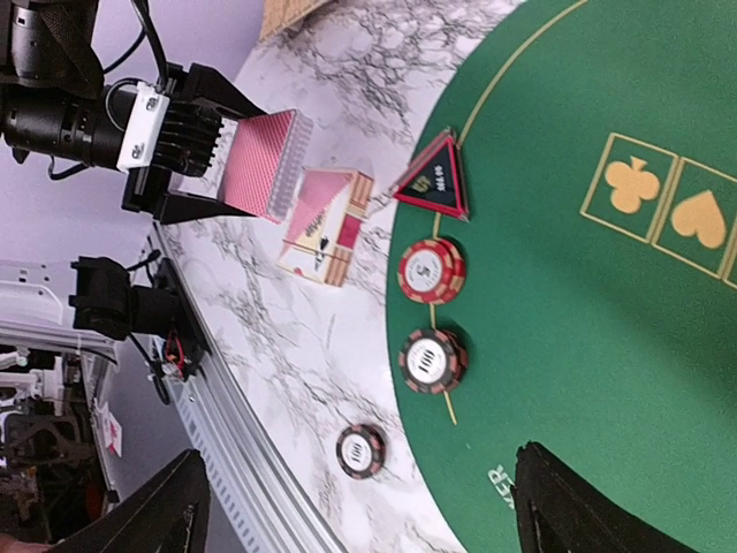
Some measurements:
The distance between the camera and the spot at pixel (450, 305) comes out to 0.24 m.
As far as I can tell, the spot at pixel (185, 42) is 0.48 m from the camera.
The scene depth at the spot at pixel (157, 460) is 0.49 m.
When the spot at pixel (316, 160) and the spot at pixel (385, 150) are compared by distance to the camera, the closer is the spot at pixel (385, 150).
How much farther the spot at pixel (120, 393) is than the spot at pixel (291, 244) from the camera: 0.30 m.
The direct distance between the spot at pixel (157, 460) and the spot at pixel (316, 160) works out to 0.47 m.
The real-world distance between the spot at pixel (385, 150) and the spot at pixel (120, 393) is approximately 0.65 m.
